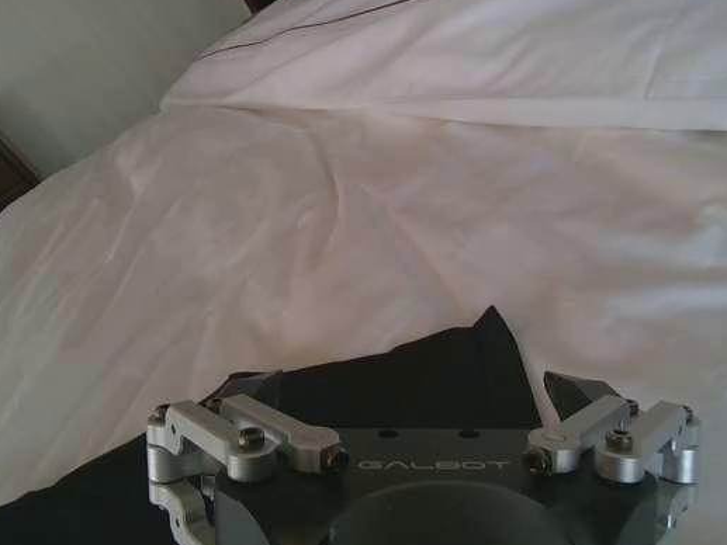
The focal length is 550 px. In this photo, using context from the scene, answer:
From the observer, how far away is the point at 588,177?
371 millimetres

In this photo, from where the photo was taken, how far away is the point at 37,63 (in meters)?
2.904

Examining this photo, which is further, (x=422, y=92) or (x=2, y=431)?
(x=422, y=92)

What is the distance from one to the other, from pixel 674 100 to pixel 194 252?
46.3 cm

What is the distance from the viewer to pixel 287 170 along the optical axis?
2.103ft

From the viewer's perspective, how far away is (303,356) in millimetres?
374

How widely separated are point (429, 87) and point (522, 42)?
11.5 centimetres

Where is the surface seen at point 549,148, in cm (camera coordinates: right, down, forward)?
(14.7, -9.8, 42.6)

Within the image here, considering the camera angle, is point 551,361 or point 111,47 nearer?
point 551,361

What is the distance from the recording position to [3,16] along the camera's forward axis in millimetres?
2779

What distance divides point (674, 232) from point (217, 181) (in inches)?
21.81

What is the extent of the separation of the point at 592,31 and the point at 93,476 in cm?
48.0

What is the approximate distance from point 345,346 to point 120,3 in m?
3.319

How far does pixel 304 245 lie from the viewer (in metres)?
0.471

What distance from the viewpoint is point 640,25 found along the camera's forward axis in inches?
14.75

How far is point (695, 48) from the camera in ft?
1.105

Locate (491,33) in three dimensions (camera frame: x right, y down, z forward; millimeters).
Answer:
(117, -220, 492)

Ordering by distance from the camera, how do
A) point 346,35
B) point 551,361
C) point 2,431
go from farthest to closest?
point 346,35 → point 2,431 → point 551,361

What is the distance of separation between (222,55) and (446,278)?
38.19 inches

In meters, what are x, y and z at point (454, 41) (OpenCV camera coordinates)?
(0.088, -0.224, 0.522)

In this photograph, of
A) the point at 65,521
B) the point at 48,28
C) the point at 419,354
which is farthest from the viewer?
the point at 48,28

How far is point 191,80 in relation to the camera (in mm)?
1326

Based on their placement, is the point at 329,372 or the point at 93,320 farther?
the point at 93,320
